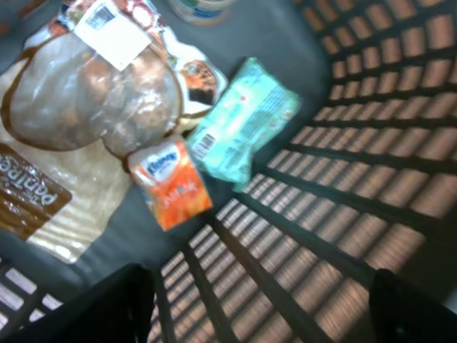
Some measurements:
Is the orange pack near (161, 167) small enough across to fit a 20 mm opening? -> nope
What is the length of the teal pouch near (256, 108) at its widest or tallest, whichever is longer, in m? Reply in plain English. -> Tip to tip, the teal pouch near (256, 108) measures about 0.112 m.
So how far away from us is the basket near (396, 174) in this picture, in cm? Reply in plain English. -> The z-distance from the camera to the basket near (396, 174) is 18.3 cm.
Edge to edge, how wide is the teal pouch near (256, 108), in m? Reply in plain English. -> To fit around the teal pouch near (256, 108), the fingers should spread 0.060 m.
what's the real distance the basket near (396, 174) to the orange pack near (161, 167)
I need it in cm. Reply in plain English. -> The basket near (396, 174) and the orange pack near (161, 167) are 18.2 cm apart.
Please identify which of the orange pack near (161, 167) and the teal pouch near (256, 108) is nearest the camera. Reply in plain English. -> Of the orange pack near (161, 167) and the teal pouch near (256, 108), the lower depth value goes to the orange pack.
